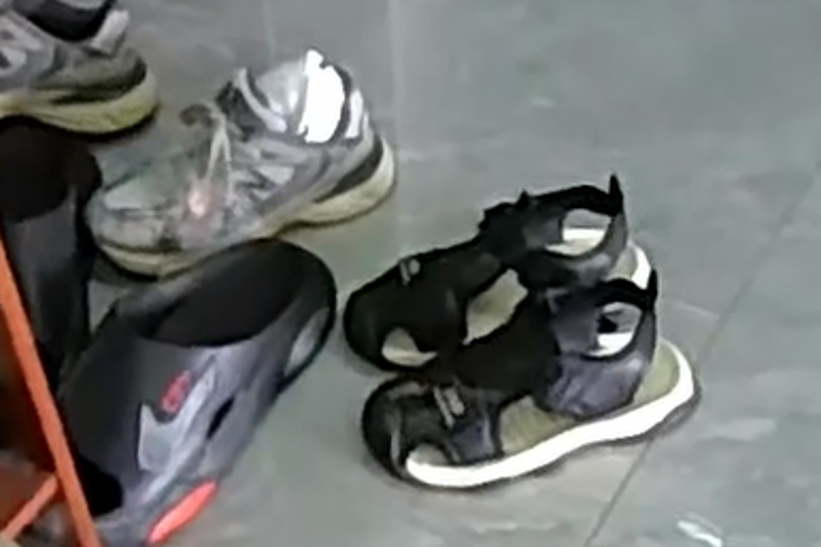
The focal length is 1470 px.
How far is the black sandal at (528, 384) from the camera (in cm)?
105.4
